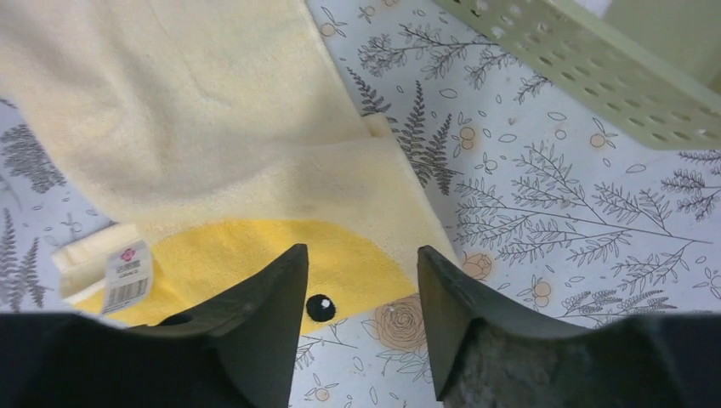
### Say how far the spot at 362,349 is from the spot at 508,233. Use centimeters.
12 cm

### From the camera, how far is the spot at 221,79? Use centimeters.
23 cm

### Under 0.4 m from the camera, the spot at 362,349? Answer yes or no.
yes

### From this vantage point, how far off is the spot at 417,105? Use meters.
0.23 m

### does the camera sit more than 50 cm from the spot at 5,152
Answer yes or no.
no

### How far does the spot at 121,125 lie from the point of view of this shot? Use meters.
0.23 m

